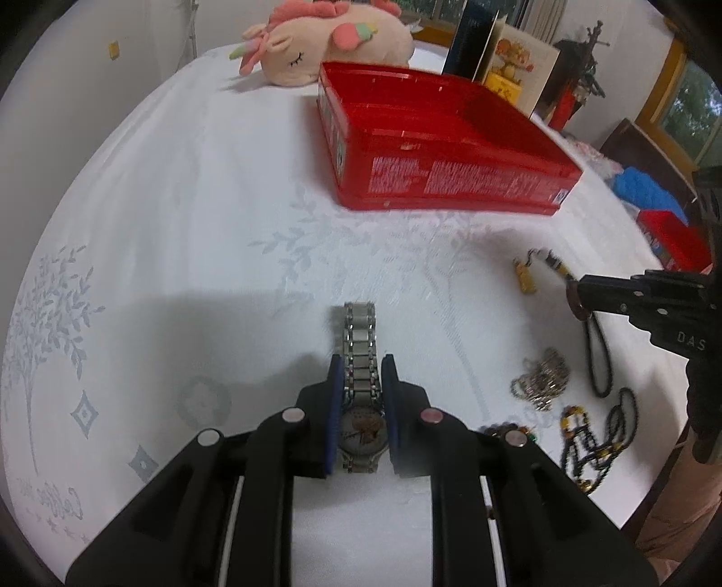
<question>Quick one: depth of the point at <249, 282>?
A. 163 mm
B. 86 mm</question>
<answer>A</answer>
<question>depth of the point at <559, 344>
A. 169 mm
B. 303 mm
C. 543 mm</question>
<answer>A</answer>
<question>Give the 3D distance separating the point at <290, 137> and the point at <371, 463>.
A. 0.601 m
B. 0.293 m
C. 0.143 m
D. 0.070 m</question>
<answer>B</answer>
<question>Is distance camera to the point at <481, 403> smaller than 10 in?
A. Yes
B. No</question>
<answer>A</answer>
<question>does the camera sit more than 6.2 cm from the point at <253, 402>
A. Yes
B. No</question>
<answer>A</answer>
